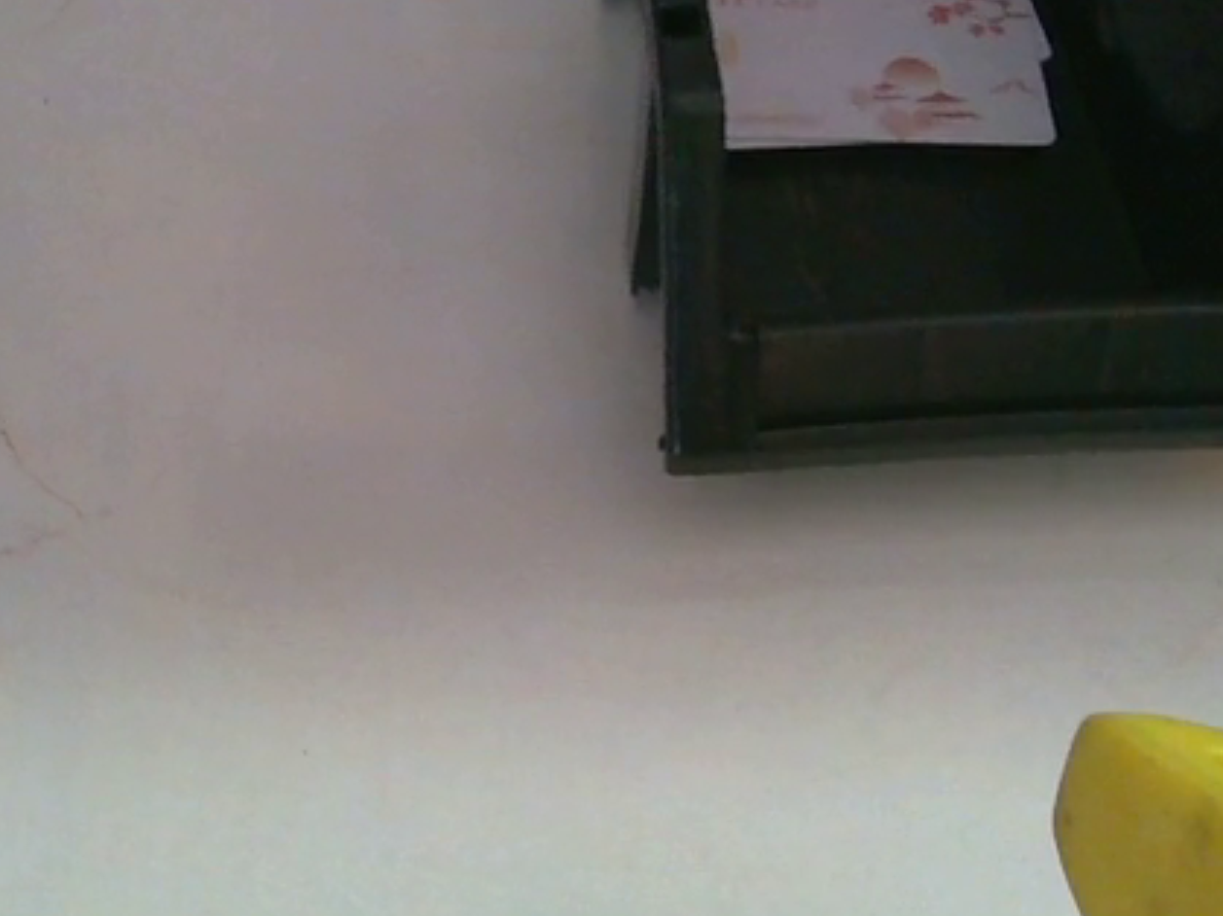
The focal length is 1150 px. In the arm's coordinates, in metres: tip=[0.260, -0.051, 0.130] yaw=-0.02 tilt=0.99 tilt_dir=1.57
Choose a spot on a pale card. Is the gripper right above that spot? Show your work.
Pale card: at (877, 21)
Spot straight below the gripper: (507, 912)
Error right in the picture ~ 0.092 m
Error up in the picture ~ 0.189 m
Picture right, in the arm's axes = (cos(yaw), sin(yaw)) = (cos(-0.02), sin(-0.02)) = (1.000, -0.020)
Picture up, in the arm's axes = (-sin(yaw), cos(yaw)) = (0.020, 1.000)
Move = error right * picture right + error up * picture up = 0.092 * (1.000, -0.020) + 0.189 * (0.020, 1.000) = (0.096, 0.187) m
Goal = tip + move = (0.260, -0.051) + (0.096, 0.187) = (0.356, 0.136) m
Distance to move = sqrt(0.096**2 + 0.187**2) = 0.210 m
Lined up (within 0.02 m)? 0.210 >= 0.02, so no
